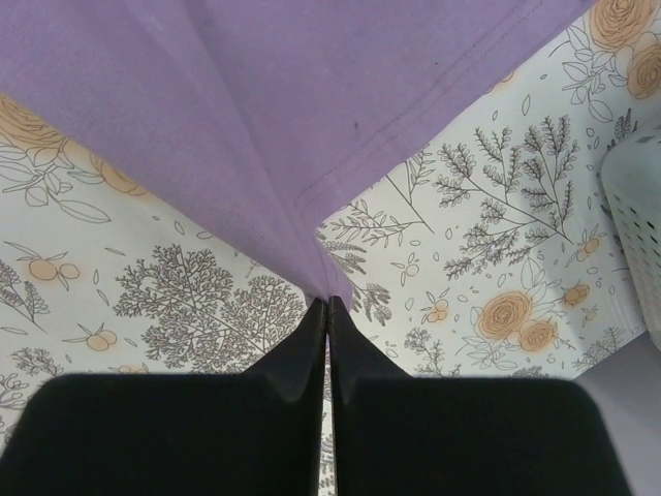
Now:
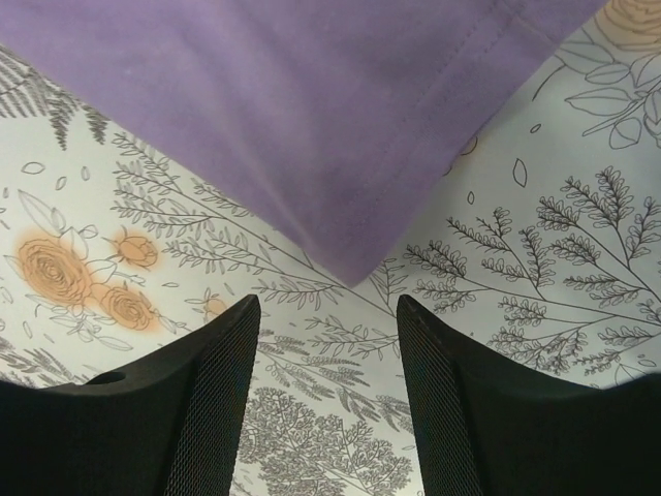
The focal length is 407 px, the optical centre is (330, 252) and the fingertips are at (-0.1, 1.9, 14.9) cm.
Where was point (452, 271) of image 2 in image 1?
[464, 171]
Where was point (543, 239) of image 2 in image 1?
[521, 156]
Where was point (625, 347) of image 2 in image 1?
[534, 244]
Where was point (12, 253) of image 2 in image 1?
out of view
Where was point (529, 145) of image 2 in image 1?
[537, 87]
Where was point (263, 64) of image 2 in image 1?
out of view
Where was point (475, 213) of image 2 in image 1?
[493, 128]
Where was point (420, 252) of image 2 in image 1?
[450, 151]
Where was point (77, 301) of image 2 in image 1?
[53, 144]
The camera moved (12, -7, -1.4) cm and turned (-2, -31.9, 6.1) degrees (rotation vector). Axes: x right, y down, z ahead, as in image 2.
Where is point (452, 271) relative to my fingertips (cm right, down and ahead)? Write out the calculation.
Same point in image 1: (464, 171)
Lens distortion: small
With the camera's turn undone = (464, 171) rotated by (2, 31.9, -6.1) degrees = (802, 77)
Shift in x = 802 - 452 = 350 px
Pixels from centre = 802 - 330 = 472 px
Depth = (focal length × move right - pixels from centre × move ahead) / shift = (407 × 12 - 472 × (-1.4)) / 350 = (4884 - (-660.8)) / 350 = 5544.8 / 350 = 15.8 cm
Right of the camera = (x - centre x) × depth / focal length = (452 - 330) × 15.8 / 407 = 4.7 cm
Down from the camera = (y - centre y) × depth / focal length = (271 - 252) × 15.8 / 407 = 0.7 cm
Offset = (right, down, depth) - fingertips = (4.7, 0.7, 15.8) - (-0.1, 1.9, 14.9) = (4.8, -1.2, 0.9) cm
Between the fingers? maybe
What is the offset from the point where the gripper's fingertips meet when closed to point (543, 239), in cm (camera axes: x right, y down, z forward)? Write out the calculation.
Same point in image 1: (521, 156)
Lens distortion: small
With the camera's turn undone = (521, 156) rotated by (2, 31.9, -6.1) degrees = (938, 22)
Shift in x = 938 - 543 = 395 px
Pixels from centre = 938 - 330 = 608 px
Depth = (focal length × move right - pixels from centre × move ahead) / shift = (407 × 12 - 608 × (-1.4)) / 395 = (4884 - (-851.2)) / 395 = 5735.2 / 395 = 14.5 cm
Right of the camera = (x - centre x) × depth / focal length = (543 - 330) × 14.5 / 407 = 7.6 cm
Down from the camera = (y - centre y) × depth / focal length = (239 - 252) × 14.5 / 407 = -0.5 cm
Offset = (right, down, depth) - fingertips = (7.6, -0.5, 14.5) - (-0.1, 1.9, 14.9) = (7.7, -2.4, -0.4) cm
Between the fingers? no
